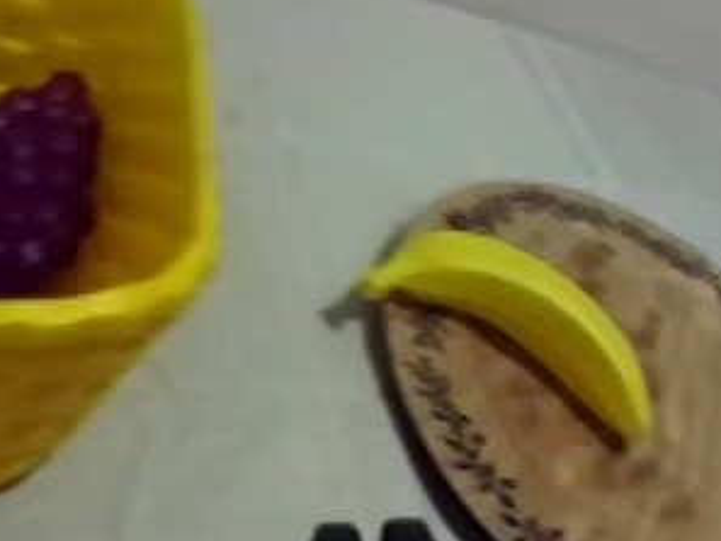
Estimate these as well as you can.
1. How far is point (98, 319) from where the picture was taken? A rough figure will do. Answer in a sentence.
The depth of point (98, 319) is 0.22 m.
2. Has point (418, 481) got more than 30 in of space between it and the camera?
nope
